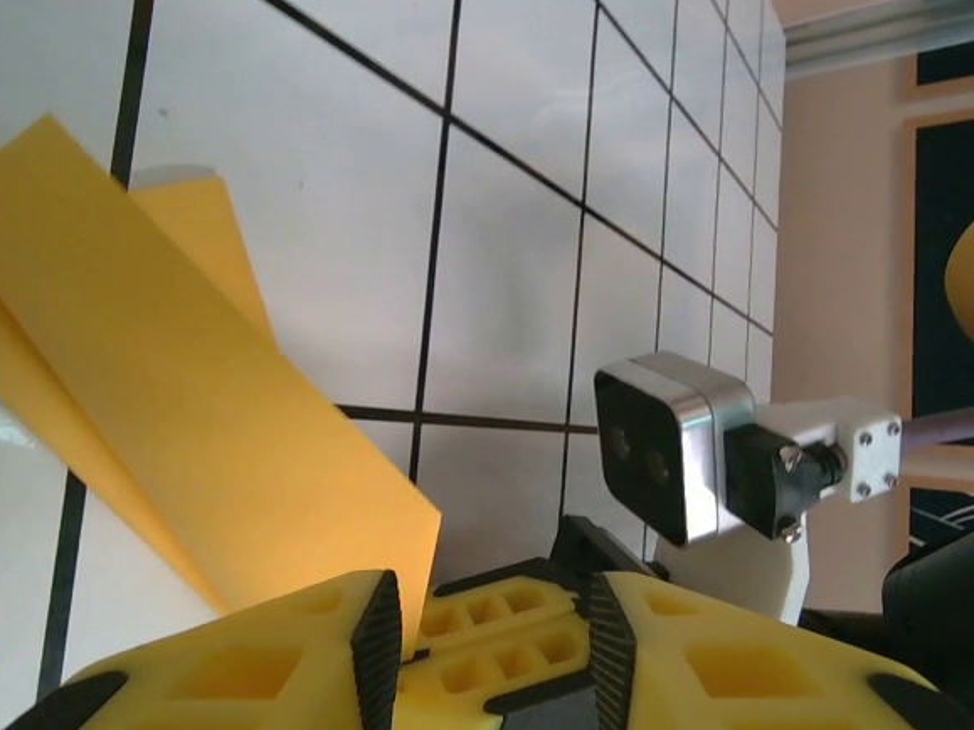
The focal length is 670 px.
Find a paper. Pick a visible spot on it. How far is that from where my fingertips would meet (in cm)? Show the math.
Where the fingertips would meet: pixel (496, 601), depth ≈ 9.4 cm
Paper: pixel (271, 488), depth ≈ 13.5 cm
Ahead = object depth - fingertip depth = 13.5 - 9.4 = 4.1 cm
Right of the fingertips ≈ -4.5 cm
Down from the fingertips ≈ -0.8 cm
Straight-line distance = √(ahead² + right² + down²) = √(4.1² + (-4.5)² + (-0.8)²) = 6.1 cm
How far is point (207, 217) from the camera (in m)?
0.149
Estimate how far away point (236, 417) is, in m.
0.131
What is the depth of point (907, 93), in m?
0.647
